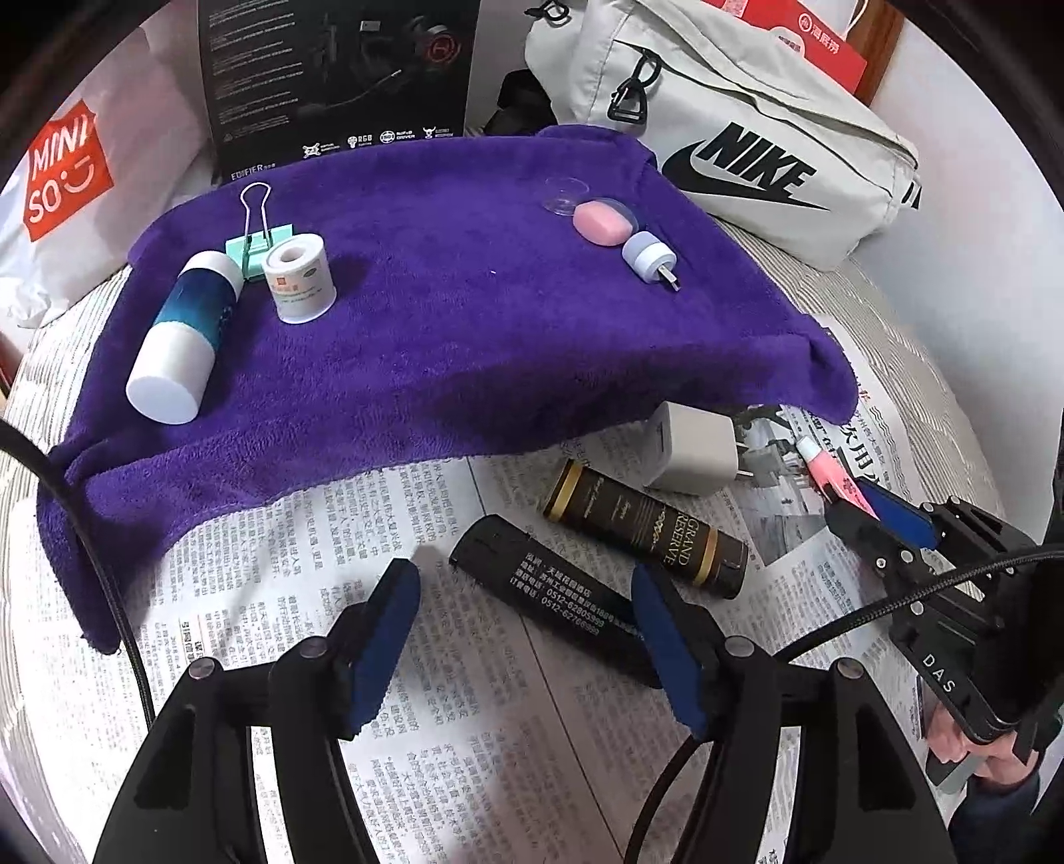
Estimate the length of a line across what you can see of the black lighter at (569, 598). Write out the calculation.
Physical size ≈ 2.1 cm
Endpoints: (548, 630), (586, 573)
Size in pixels = √((586 − 548)² + (630 − 573)²) = 69 px
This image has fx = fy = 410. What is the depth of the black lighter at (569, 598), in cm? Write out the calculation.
Depth = focal length × physical size ÷ size in pixels = 410 × 2.1 ÷ 69 = 12.5 cm
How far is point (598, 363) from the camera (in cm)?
12.2
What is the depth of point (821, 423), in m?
0.182
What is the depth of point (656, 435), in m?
0.144
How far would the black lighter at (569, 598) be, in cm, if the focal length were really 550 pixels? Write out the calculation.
Depth = focal length × physical size ÷ size in pixels = 550 × 2.1 ÷ 69 = 16.7 cm
